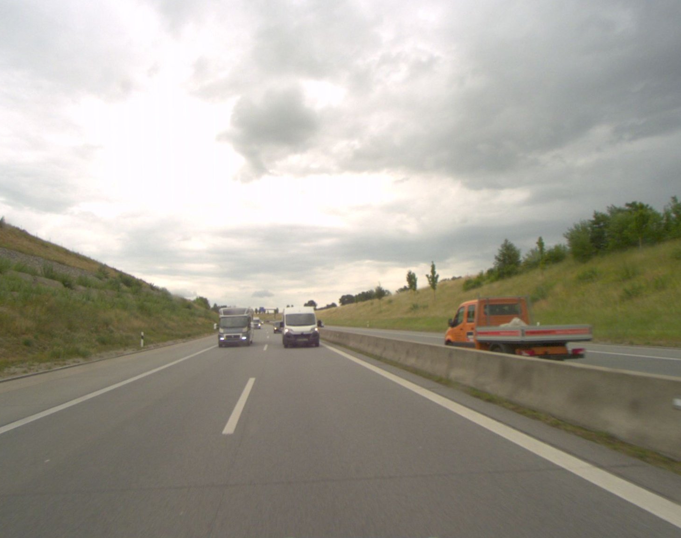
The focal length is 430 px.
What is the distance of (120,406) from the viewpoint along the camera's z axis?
8042 millimetres

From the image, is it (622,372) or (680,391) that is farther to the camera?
(680,391)

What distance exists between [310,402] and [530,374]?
3.96m

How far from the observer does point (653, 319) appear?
26.1 metres

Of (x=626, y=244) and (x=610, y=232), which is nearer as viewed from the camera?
(x=626, y=244)

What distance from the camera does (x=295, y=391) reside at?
9781 millimetres

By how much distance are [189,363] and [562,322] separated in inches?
533

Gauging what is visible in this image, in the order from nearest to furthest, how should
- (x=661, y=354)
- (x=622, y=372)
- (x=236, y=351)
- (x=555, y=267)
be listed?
(x=661, y=354), (x=622, y=372), (x=236, y=351), (x=555, y=267)

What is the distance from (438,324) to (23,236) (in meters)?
69.9

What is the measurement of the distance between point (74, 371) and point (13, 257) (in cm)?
3829

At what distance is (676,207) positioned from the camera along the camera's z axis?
1635 inches

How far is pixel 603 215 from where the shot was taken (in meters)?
51.9

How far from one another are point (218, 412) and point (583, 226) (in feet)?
179

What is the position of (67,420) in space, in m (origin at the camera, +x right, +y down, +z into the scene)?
(-5.03, 2.76, 6.96)

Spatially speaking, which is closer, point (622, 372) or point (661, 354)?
point (661, 354)

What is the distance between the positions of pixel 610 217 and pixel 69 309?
2089 inches

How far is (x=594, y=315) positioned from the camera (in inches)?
461

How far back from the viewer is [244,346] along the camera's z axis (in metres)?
27.4

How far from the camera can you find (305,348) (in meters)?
24.2

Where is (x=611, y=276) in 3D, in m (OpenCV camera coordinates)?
(21.77, 0.99, 38.25)

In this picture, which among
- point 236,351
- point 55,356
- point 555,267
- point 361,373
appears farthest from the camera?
point 555,267

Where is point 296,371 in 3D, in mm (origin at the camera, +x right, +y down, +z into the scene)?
(-1542, 3395, 13680)

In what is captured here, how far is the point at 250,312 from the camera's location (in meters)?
29.0
